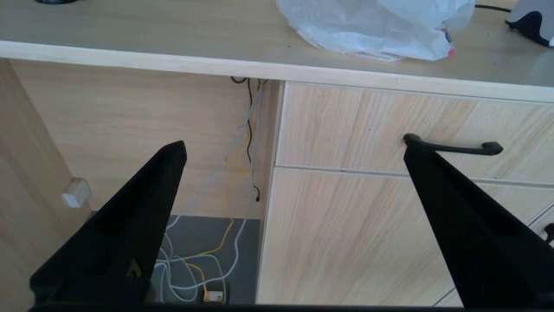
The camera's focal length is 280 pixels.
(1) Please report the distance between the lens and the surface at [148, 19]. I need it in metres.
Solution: Roughly 0.371 meters.
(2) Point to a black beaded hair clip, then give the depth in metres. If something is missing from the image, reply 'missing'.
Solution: missing
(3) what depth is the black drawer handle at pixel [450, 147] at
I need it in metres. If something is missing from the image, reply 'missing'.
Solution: Maybe 0.354 meters.
